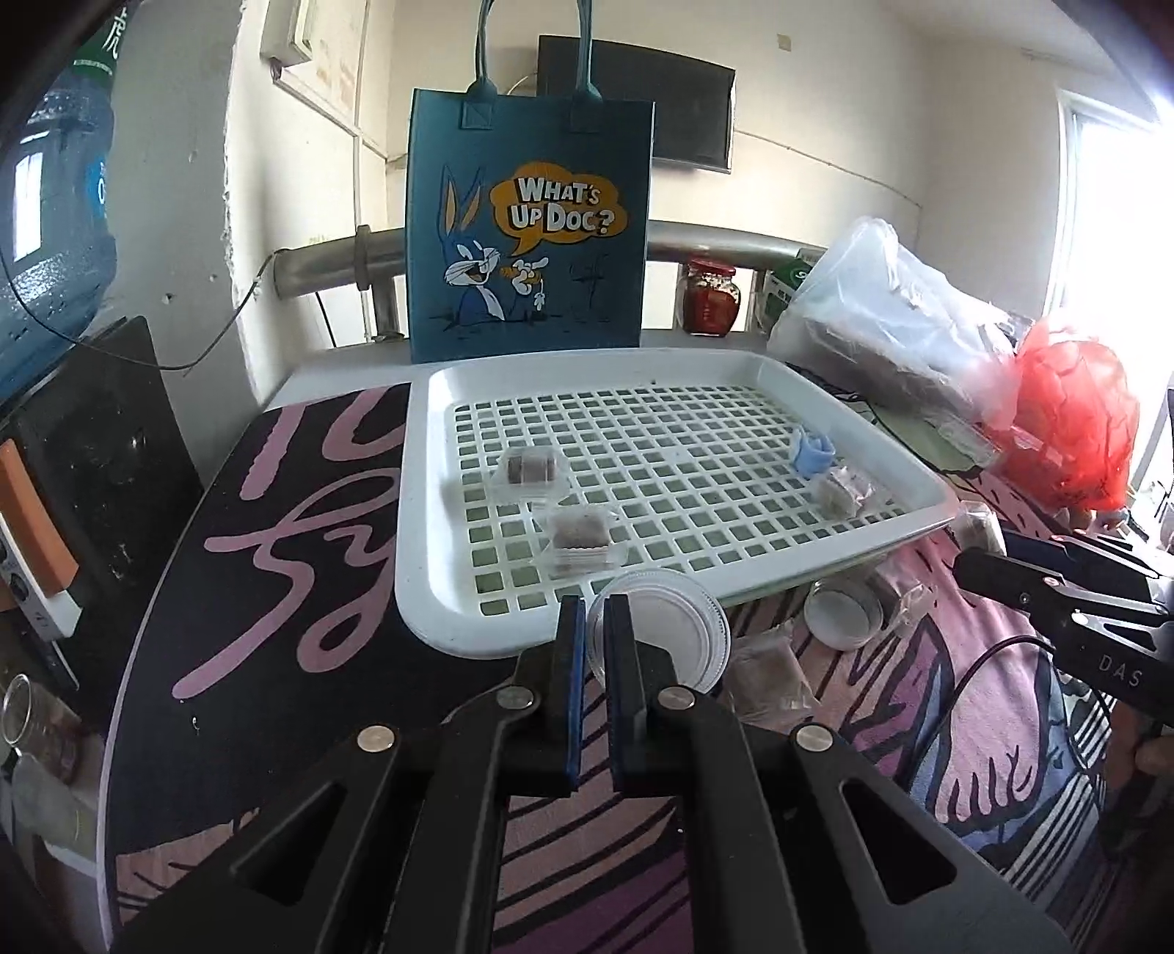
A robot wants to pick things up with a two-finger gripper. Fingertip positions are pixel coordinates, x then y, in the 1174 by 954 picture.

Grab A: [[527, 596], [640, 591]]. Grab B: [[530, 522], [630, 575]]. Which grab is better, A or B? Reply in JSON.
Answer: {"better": "B", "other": "misses"}

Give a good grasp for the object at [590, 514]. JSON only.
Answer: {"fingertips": [[520, 541], [642, 547]]}

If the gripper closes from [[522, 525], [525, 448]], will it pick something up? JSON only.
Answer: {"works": true}

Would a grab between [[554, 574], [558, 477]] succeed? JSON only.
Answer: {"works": false, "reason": "finger_hits_object"}

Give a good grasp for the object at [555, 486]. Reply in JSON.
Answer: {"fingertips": [[458, 480], [601, 481]]}

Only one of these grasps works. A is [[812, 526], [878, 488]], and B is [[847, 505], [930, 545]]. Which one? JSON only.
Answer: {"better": "A", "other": "finger_hits_object"}

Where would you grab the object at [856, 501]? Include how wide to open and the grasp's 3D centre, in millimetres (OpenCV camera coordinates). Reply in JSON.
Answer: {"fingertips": [[792, 481], [879, 523]], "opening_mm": 60, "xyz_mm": [145, 6, 238]}

